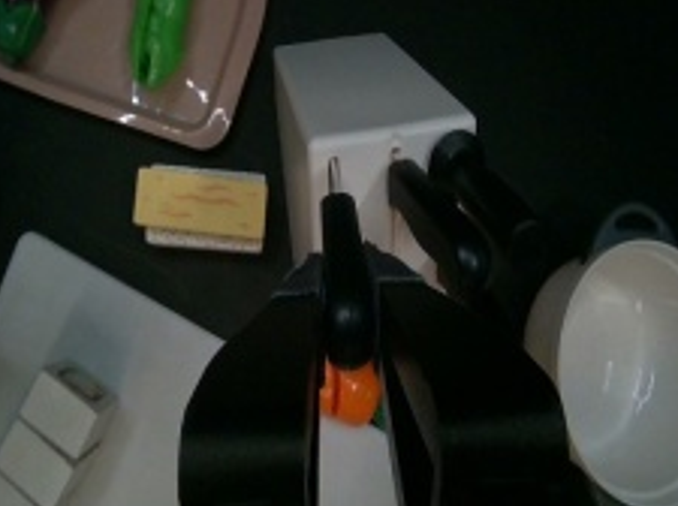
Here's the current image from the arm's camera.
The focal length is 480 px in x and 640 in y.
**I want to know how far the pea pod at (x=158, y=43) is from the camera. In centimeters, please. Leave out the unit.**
29

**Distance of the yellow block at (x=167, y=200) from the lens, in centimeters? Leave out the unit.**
28

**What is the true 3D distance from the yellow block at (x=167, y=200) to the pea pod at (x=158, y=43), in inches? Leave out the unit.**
3

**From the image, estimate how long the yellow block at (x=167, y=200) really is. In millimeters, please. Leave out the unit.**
77

